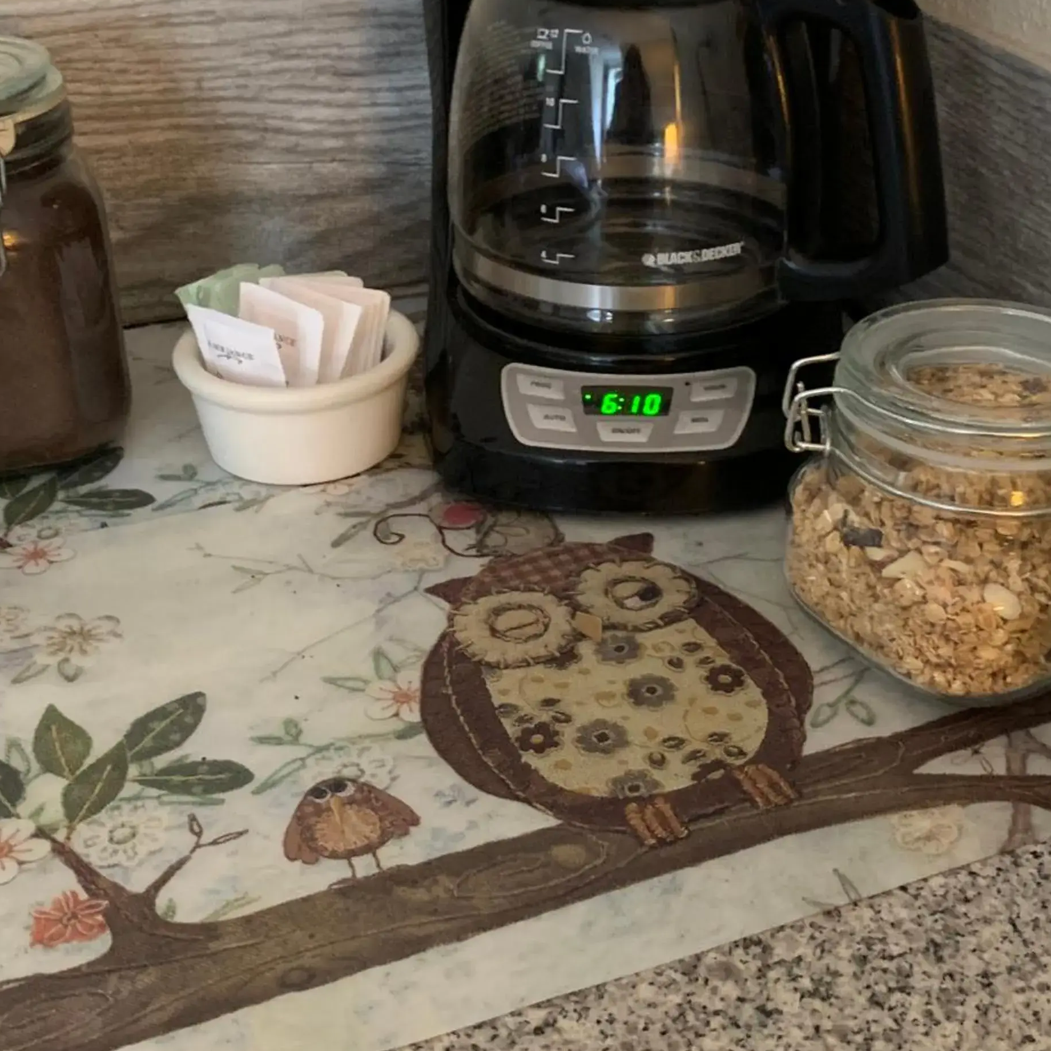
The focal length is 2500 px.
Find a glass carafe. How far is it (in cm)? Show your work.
Location: (672, 140)
Opposite edges: (449, 174), (932, 106)
Size in pixels = sqrt((932 - 449)^2 + (174 - 106)^2) = 488 px
True size: about 17.0 cm
Depth = focal length * true size / size in pixels = 2500 * 17.0 / 488 = 87.1 cm
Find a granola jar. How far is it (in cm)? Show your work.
Location: (975, 495)
Opposite edges: (971, 300), (978, 700)
Size in pixels = sqrt((978 - 971)^2 + (700 - 300)^2) = 400 px
True size: about 12.2 cm
Depth = focal length * true size / size in pixels = 2500 * 12.2 / 400 = 76.2 cm
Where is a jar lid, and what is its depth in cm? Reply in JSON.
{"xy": [994, 383], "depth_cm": 76.9}
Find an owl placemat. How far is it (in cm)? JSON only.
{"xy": [399, 772], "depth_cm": 74.2}
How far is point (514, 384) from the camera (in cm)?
86.0
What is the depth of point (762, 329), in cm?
86.9
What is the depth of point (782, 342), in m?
0.868
